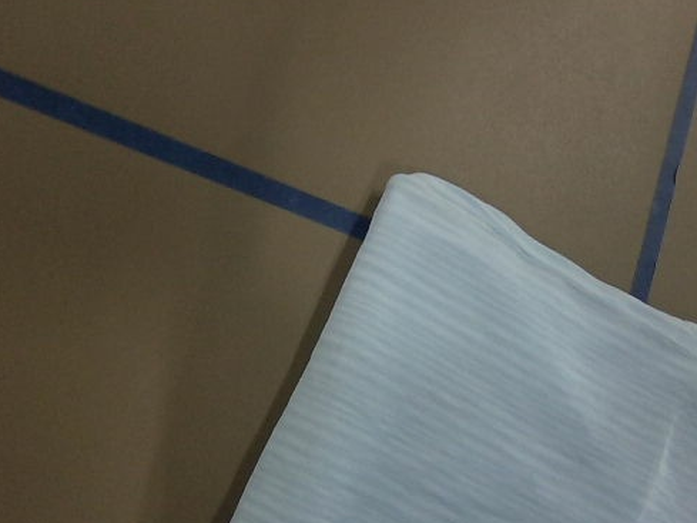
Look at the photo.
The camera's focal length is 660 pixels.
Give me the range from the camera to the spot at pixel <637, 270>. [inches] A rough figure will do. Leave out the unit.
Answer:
12
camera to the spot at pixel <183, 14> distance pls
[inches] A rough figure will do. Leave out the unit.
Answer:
11
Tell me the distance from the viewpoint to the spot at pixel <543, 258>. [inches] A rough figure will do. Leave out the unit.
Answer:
11
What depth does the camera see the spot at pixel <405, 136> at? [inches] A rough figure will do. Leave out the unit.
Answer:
11
